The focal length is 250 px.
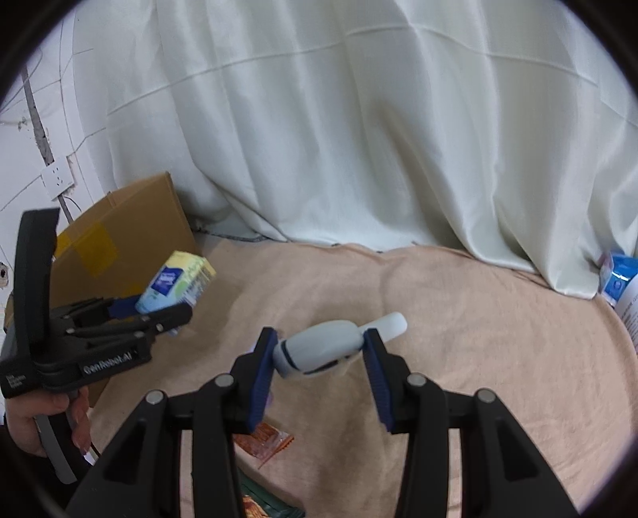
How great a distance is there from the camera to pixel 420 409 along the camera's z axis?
0.206ft

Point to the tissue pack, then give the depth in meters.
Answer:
(176,281), 0.181 meters

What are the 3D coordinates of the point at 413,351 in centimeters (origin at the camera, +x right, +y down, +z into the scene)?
(8.9, 7.5, 21.5)

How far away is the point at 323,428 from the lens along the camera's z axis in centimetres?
17.2

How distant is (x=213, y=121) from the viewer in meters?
0.27

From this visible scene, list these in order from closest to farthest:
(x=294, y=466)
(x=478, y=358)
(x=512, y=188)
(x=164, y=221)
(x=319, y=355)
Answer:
(x=319, y=355), (x=294, y=466), (x=478, y=358), (x=512, y=188), (x=164, y=221)

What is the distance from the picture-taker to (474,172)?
8.65 inches

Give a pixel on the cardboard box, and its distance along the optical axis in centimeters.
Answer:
[120,235], 23.5 centimeters

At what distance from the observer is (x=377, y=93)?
0.683 feet

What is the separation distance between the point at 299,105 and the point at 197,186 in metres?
0.23

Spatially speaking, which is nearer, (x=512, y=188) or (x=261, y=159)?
(x=512, y=188)

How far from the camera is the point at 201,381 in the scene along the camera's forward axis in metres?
0.22

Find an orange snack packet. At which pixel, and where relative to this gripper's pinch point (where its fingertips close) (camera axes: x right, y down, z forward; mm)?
(265, 438), offset (-46, 101, 37)

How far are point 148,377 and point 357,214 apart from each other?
0.37m

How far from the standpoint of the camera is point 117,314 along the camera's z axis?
0.16m

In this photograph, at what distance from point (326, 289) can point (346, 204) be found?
143mm

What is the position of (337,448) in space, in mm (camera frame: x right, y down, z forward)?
(14, 138, 158)

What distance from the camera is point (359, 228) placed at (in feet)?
1.25

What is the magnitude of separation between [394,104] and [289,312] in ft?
0.85
